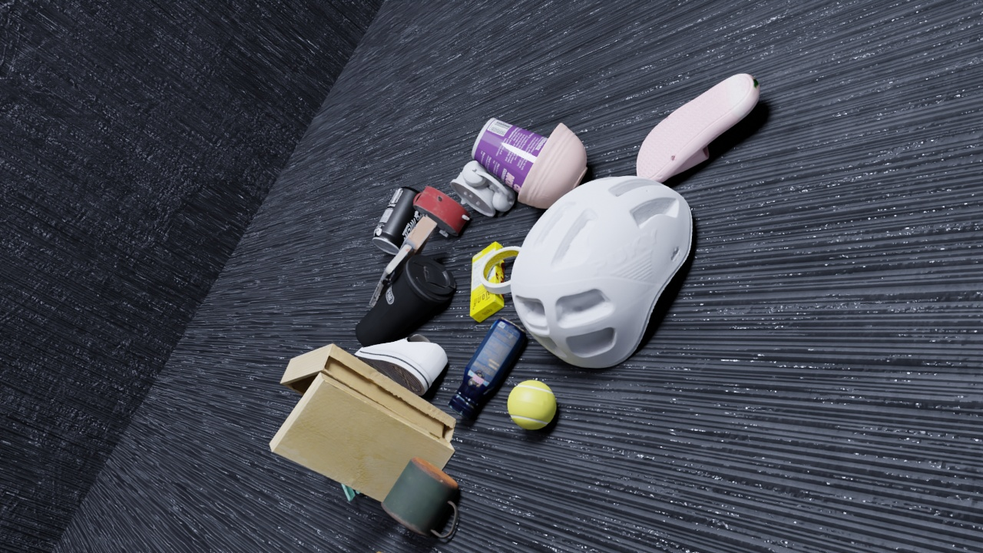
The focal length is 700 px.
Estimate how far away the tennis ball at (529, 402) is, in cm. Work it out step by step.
Edge pixels: (531, 379), (531, 430)
Actual span across the line of sight: about 6.8 cm
Span in the image = 430 - 379 = 51 px
Distance = focal length * actual span / span in the image = 700 * 6.8 / 51 = 93.3 cm
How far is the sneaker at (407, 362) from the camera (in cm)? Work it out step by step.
Edge pixels: (359, 348), (428, 390)
Actual span across the line of sight: about 14.5 cm
Span in the image = sqrt((428 - 359)^2 + (390 - 348)^2) = 81 px
Distance = focal length * actual span / span in the image = 700 * 14.5 / 81 = 125.3 cm
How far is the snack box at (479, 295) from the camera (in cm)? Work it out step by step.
Edge pixels: (487, 246), (487, 318)
Actual span across the line of sight: about 12.7 cm
Span in the image = 318 - 246 = 72 px
Distance = focal length * actual span / span in the image = 700 * 12.7 / 72 = 123.5 cm
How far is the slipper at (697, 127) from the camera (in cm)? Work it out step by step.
Edge pixels: (638, 176), (758, 82)
Actual span across the line of sight: about 21.9 cm
Span in the image = sqrt((758 - 638)^2 + (176 - 82)^2) = 152 px
Distance = focal length * actual span / span in the image = 700 * 21.9 / 152 = 100.9 cm
